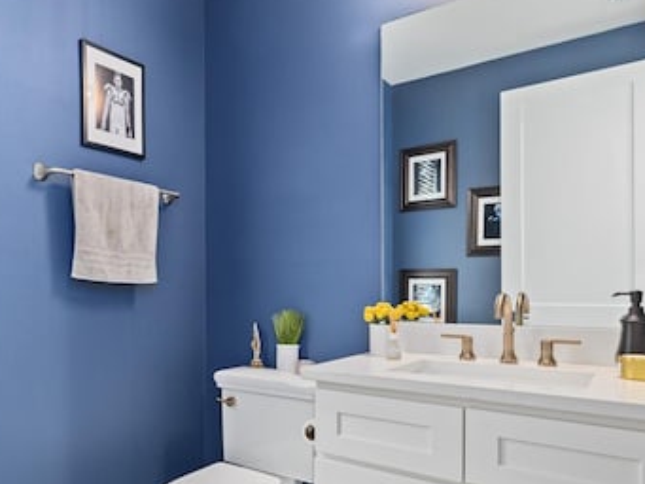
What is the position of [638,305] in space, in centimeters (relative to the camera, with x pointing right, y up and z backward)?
(78, -17, -157)

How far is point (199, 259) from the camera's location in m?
2.37

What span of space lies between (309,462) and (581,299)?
0.95 m

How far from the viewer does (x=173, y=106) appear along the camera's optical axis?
2.29m

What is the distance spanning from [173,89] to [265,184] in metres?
0.57

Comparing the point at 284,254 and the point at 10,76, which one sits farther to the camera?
the point at 284,254

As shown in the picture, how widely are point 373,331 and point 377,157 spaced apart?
24.1 inches

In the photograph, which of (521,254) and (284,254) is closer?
(521,254)

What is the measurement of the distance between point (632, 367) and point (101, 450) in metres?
1.61

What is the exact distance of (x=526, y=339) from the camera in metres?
1.75

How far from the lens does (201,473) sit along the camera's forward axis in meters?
1.79

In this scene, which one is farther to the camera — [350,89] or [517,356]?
[350,89]

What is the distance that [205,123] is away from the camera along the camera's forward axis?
2.46m

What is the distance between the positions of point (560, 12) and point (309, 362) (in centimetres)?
136

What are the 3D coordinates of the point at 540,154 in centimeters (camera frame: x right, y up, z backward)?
(61, 24, -179)

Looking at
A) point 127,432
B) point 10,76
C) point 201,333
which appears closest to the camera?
point 10,76

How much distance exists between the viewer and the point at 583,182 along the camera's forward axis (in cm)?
173

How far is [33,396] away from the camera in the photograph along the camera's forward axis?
1.60m

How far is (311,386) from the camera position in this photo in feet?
6.09

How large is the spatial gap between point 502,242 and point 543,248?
11 centimetres

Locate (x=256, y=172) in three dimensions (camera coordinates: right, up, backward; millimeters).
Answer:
(-286, 281, -2298)

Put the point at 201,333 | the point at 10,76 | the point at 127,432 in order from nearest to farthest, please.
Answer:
the point at 10,76, the point at 127,432, the point at 201,333

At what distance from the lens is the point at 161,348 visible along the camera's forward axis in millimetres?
2125
